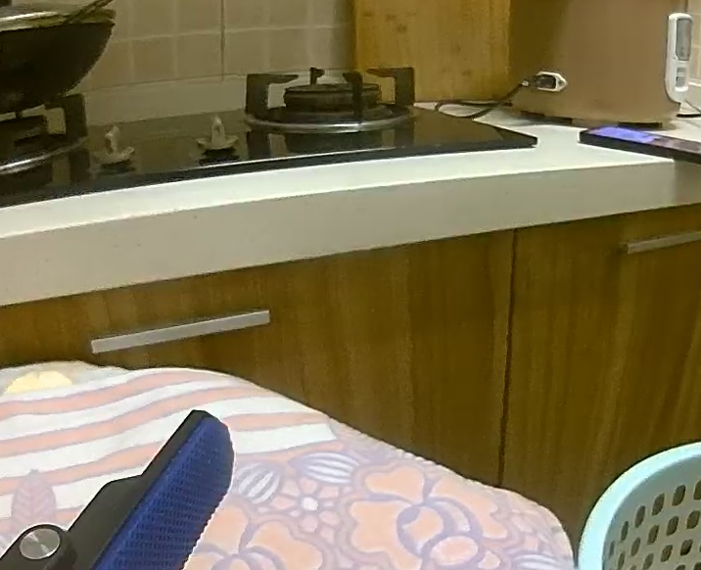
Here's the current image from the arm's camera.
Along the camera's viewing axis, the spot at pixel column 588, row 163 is 51 cm out.
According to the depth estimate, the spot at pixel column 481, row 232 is 49 cm from the camera.
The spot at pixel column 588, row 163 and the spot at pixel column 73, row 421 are 47 cm apart.
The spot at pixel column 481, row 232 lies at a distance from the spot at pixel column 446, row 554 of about 29 cm.
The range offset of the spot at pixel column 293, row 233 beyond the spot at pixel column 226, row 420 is 9 cm.
